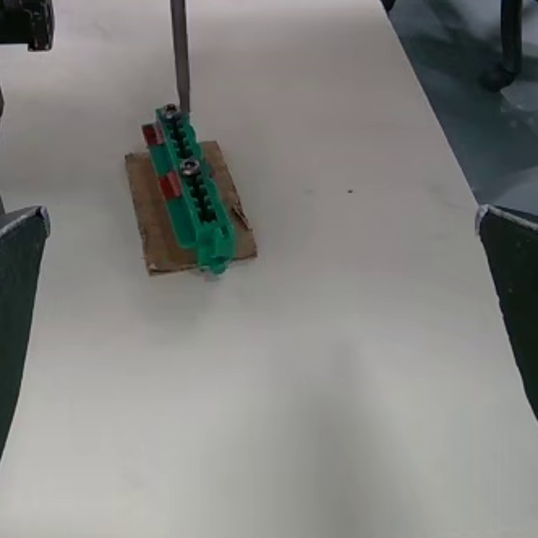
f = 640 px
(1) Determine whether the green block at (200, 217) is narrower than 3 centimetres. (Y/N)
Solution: Y.
